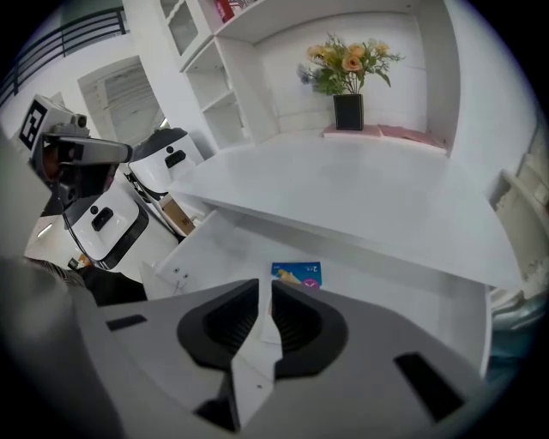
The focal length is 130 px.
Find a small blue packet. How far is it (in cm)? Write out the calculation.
Pixel: (297, 274)
Edges: (271, 274), (321, 274)
Span in pixels = 321 - 271 = 50 px
True span ~ 8.8 cm
Depth = focal length * true span / span in pixels = 130 * 8.8 / 50 = 22.9 cm
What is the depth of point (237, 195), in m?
0.244
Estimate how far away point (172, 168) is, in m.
0.782
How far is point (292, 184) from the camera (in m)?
0.220
